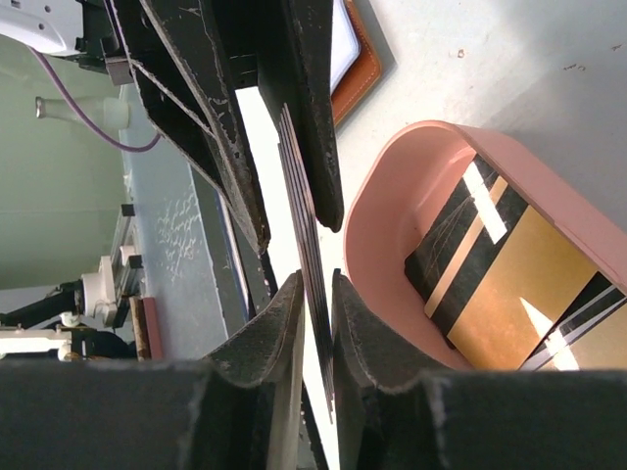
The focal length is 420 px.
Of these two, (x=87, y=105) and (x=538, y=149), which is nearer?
(x=538, y=149)

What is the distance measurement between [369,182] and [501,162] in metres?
0.069

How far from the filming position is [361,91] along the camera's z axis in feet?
0.857

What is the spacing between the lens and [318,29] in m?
0.124

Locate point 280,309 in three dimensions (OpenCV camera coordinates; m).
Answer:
(-0.008, 0.019, 0.107)

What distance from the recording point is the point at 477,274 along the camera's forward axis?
0.635ft

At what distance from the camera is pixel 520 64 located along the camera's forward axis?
18.2 centimetres

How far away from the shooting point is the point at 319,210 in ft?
0.455

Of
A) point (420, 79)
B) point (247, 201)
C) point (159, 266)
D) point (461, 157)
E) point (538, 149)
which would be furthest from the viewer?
point (159, 266)

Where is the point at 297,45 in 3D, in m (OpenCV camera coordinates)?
(-0.005, -0.055, 0.122)

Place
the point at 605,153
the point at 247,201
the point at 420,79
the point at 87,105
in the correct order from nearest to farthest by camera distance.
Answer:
the point at 247,201, the point at 605,153, the point at 420,79, the point at 87,105

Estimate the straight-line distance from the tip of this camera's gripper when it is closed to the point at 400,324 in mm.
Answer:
82

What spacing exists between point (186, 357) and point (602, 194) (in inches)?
23.40

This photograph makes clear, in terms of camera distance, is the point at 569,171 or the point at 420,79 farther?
the point at 420,79

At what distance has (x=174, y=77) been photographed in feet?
0.468

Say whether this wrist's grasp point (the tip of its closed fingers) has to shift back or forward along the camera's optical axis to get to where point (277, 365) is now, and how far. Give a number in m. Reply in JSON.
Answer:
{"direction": "back", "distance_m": 0.076}

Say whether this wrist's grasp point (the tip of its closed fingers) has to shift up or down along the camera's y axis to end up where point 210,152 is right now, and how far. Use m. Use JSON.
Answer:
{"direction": "up", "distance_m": 0.046}

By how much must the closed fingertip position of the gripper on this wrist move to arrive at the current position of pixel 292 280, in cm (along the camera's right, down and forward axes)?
(-0.8, -0.3, -1.6)

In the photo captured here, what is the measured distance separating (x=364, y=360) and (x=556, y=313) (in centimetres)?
12.4

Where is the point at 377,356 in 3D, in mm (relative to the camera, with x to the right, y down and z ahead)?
(12, 23, 78)

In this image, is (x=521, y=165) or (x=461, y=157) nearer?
(x=521, y=165)

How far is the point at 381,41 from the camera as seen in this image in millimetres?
255

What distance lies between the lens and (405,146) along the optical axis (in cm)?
19.3

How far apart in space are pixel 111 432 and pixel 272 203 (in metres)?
0.357

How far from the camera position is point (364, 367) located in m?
0.072

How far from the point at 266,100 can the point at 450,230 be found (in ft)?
0.352

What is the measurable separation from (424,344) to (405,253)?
51 millimetres
